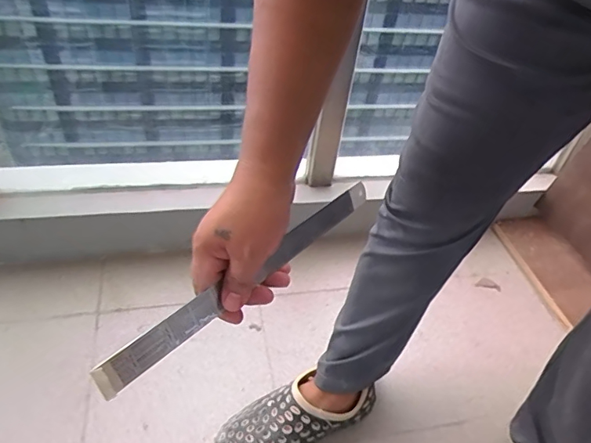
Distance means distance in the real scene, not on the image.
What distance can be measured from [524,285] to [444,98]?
692 millimetres

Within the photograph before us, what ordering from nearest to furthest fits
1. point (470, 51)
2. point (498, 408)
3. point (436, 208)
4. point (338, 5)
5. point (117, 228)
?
point (338, 5) < point (470, 51) < point (436, 208) < point (498, 408) < point (117, 228)

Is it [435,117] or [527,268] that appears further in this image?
[527,268]

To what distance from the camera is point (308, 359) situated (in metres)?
0.862

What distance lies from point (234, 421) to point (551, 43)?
641 mm

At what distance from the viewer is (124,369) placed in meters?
0.353

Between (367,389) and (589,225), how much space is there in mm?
650

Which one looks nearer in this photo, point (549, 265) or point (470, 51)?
point (470, 51)

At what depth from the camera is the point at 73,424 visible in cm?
74.3

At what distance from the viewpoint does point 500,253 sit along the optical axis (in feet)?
3.557

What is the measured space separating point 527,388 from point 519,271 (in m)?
0.300

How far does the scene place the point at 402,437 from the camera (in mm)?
772

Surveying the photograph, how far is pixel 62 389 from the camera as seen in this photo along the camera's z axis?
767 millimetres

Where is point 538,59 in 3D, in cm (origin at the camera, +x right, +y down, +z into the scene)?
(22.4, -15.0, 43.2)

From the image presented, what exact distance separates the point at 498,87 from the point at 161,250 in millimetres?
743

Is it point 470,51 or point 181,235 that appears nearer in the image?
point 470,51

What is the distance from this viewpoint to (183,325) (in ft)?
1.266

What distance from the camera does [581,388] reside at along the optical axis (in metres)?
0.559

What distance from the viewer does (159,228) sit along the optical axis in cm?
96.3

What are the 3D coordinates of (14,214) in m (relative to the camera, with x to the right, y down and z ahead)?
(-0.535, -0.013, 0.891)

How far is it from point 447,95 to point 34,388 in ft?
2.484

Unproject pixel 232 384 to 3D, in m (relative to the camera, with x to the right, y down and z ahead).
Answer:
(-0.111, 0.288, 0.824)

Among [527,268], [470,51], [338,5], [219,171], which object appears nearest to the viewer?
[338,5]
